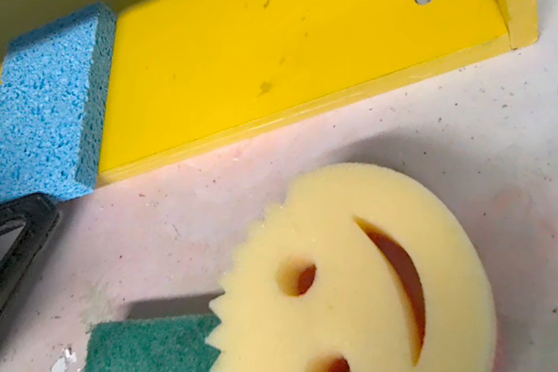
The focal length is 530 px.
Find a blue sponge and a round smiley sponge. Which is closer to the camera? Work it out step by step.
Blue sponge: pixel (41, 149), depth ≈ 29.8 cm
Round smiley sponge: pixel (353, 308), depth ≈ 18.3 cm
Depths: 18.3 < 29.8
Closer to the camera: round smiley sponge
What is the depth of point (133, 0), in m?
0.350
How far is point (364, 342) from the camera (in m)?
0.177
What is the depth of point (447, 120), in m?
0.243
